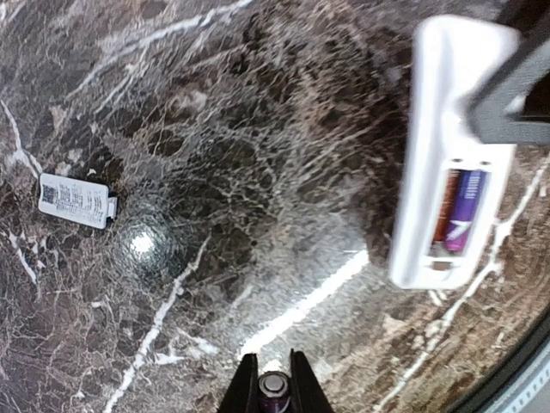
Which direction, left or right, aligns the end effector with the purple battery located at column 473, row 180? Return JSON. Answer: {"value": "right"}
How far ahead of your fingertips is the purple battery located at column 473, row 180, counting only the way the gripper faces? (Unit: centimetres) Return JSON. Answer: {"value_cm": 3.8}
In the eye-in-hand camera, how far vertically is the purple battery located at column 473, row 180 from the gripper's approach line? (Unit: centimetres) Return JSON. Positive means up. Answer: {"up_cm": 5.5}
